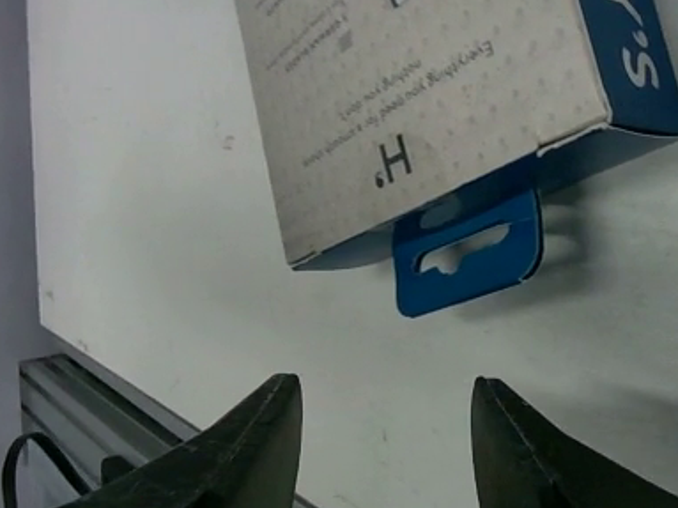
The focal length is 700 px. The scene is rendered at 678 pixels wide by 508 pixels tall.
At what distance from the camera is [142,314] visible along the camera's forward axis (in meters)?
0.392

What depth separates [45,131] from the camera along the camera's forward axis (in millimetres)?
511

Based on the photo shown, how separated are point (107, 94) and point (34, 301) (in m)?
0.242

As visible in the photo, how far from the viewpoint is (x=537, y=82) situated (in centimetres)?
13.8

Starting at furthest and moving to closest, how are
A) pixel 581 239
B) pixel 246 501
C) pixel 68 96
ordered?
pixel 68 96 → pixel 581 239 → pixel 246 501

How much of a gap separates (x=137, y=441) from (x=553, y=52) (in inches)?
14.17

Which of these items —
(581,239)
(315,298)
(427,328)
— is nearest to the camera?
(581,239)

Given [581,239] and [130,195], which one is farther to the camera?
[130,195]

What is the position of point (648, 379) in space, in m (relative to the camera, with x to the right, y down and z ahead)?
(0.072, 0.029, 0.156)

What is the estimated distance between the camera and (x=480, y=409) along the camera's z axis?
0.125m

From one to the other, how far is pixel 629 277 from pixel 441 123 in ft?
0.187

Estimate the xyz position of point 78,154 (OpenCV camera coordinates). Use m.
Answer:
(-0.164, -0.062, 0.457)

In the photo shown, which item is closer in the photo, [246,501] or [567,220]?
[246,501]

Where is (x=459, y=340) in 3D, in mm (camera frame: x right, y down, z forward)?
(36, 26, 204)

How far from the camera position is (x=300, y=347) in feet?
0.887

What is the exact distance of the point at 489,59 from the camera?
147 millimetres

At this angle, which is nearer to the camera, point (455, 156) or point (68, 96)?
point (455, 156)

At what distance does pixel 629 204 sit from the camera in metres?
0.159

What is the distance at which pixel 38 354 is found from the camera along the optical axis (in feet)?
1.936

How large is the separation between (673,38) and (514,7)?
1.51 inches

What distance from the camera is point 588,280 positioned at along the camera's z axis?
16.9 cm

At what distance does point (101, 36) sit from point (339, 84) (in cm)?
27.4

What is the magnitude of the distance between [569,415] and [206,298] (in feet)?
0.652
